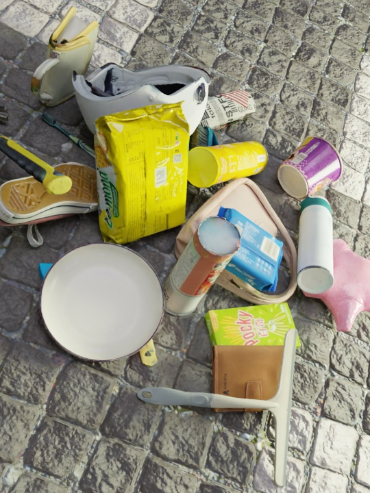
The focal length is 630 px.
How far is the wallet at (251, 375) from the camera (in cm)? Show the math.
Edge pixels: (212, 372), (280, 372)
Real size ≈ 11.2 cm
Apparent size = 280 − 212 = 68 px
Depth = focal length × real size / apparent size = 630 × 11.2 / 68 = 103.8 cm
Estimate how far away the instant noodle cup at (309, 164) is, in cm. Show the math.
Edge pixels: (333, 147), (286, 194)
Real size ≈ 13.5 cm
Apparent size = √((333 − 286)² + (194 − 147)²) = 66 px
Depth = focal length × real size / apparent size = 630 × 13.5 / 66 = 128.9 cm
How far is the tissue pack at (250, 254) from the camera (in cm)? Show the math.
Edge pixels: (216, 214), (282, 258)
Real size ≈ 13.5 cm
Apparent size = √((282 − 216)² + (258 − 214)²) = 79 px
Depth = focal length × real size / apparent size = 630 × 13.5 / 79 = 107.7 cm
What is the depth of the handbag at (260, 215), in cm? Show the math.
Edge pixels: (187, 219), (294, 293)
Real size ≈ 23.7 cm
Apparent size = √((294 − 187)² + (293 − 219)²) = 130 px
Depth = focal length × real size / apparent size = 630 × 23.7 / 130 = 114.9 cm
